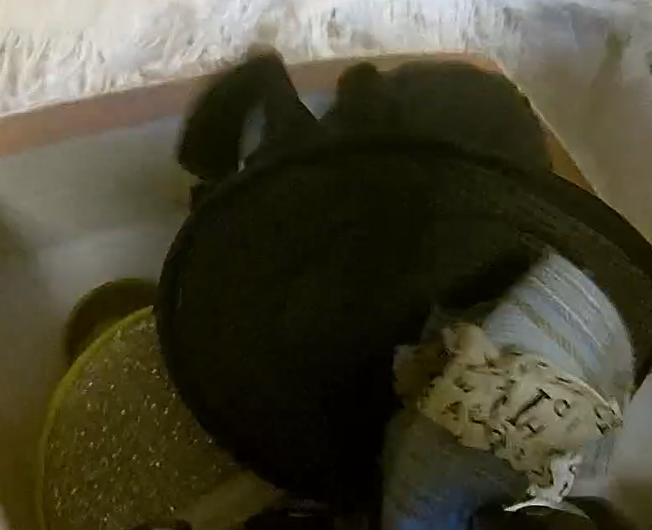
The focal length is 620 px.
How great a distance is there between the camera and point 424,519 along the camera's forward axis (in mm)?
96

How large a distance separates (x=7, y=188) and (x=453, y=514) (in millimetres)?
139

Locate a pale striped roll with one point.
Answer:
(568,316)

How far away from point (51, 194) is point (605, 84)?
24.2 centimetres

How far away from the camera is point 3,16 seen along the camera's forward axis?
16.1 centimetres

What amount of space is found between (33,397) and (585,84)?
0.849ft

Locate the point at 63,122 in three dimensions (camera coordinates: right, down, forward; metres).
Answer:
(-0.069, -0.038, 0.149)

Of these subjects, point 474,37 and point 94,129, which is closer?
point 94,129

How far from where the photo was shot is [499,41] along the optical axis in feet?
0.734

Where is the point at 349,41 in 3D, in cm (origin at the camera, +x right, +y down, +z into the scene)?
(0.6, -7.7, 20.5)

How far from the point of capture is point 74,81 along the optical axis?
174 mm

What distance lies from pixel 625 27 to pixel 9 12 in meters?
0.236

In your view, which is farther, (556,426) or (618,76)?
(618,76)

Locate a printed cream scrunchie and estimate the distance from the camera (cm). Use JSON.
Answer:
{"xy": [518, 400], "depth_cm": 9.7}

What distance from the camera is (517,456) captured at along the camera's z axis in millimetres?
95

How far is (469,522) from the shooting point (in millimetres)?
96

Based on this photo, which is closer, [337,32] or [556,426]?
[556,426]

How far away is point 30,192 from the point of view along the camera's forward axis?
16.0 cm

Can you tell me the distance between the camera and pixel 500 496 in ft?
0.315
